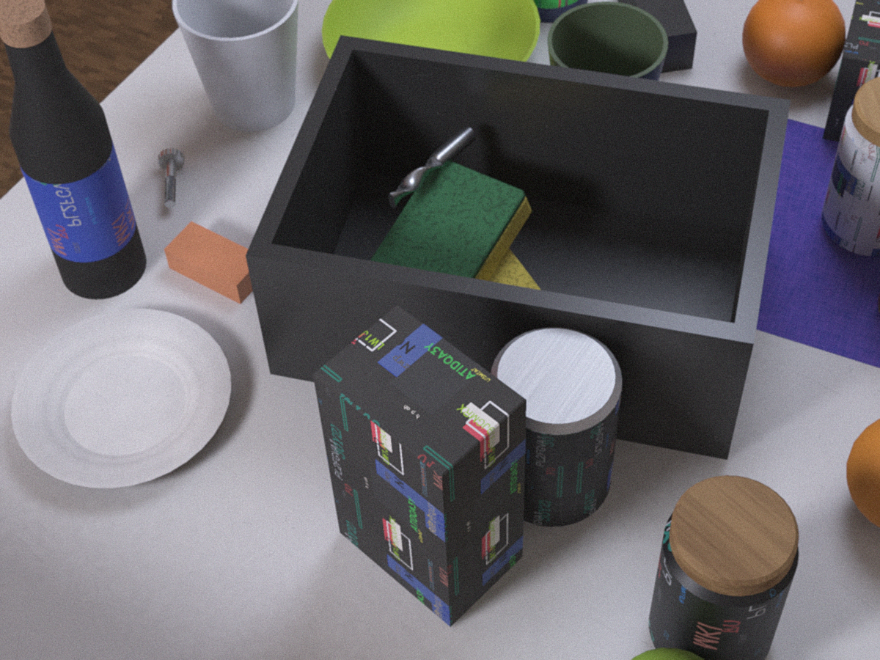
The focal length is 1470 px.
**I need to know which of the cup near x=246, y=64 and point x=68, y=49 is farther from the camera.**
Point x=68, y=49

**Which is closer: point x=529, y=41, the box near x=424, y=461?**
The box near x=424, y=461

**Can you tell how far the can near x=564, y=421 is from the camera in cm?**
80.7 centimetres

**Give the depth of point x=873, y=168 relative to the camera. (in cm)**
94.6 centimetres

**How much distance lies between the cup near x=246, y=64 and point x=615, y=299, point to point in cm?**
30.9 centimetres

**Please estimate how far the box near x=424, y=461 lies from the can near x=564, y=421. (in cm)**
11.0 centimetres

